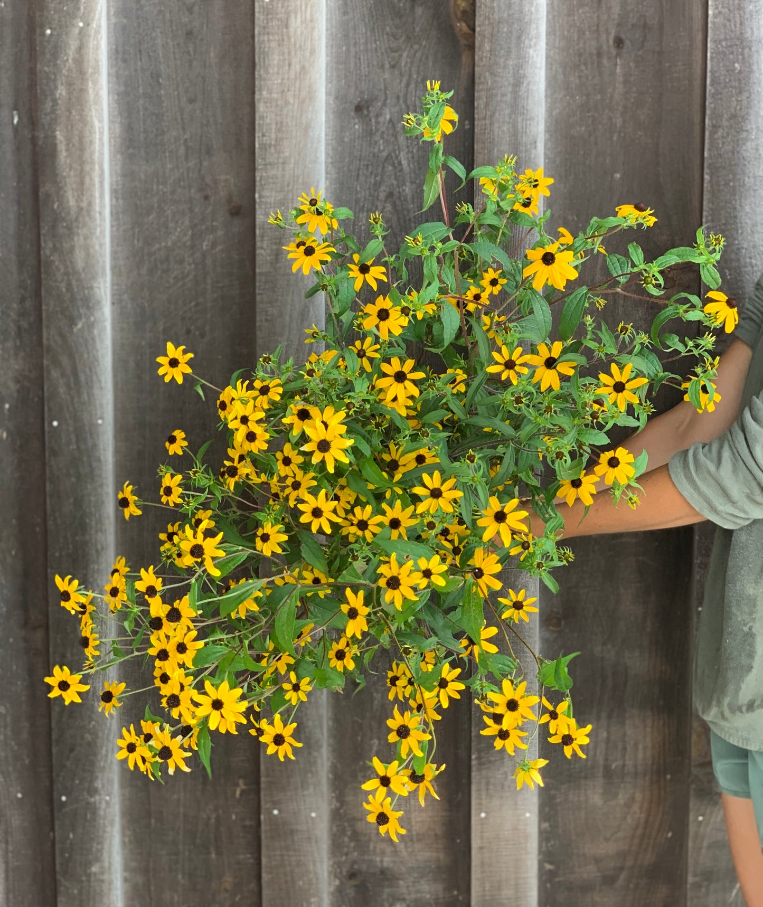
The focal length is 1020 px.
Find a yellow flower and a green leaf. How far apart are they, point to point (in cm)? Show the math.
Yellow flower: at (220, 707), depth ≈ 96.4 cm
Green leaf: at (472, 611), depth ≈ 95.6 cm
Offset in the image plane ≈ 25.4 cm
Depth offset = 96.4 - 95.6 = 0.8 cm
Distance = √(offset in the image plane² + depth offset²) = √(25.4² + 0.8²) = 25.4 cm
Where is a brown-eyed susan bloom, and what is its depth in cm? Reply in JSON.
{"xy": [406, 732], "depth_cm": 100.6}
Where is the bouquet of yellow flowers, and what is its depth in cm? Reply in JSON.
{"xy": [394, 480], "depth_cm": 101.1}
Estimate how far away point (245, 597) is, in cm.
95.2
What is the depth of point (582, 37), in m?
1.281
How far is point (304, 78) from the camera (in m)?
1.249
